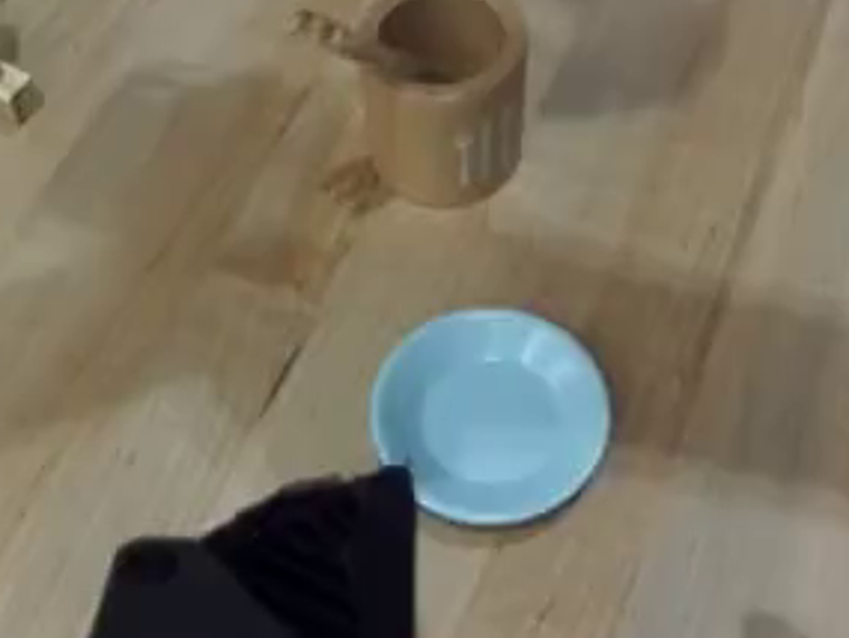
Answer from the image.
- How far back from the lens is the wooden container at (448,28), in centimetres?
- Maybe 39.1 centimetres.
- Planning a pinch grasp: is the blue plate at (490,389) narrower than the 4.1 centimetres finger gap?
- nope
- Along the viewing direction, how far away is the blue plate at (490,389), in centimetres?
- I'd say 36.9 centimetres.
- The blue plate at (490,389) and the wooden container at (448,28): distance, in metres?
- The distance is about 0.133 metres.
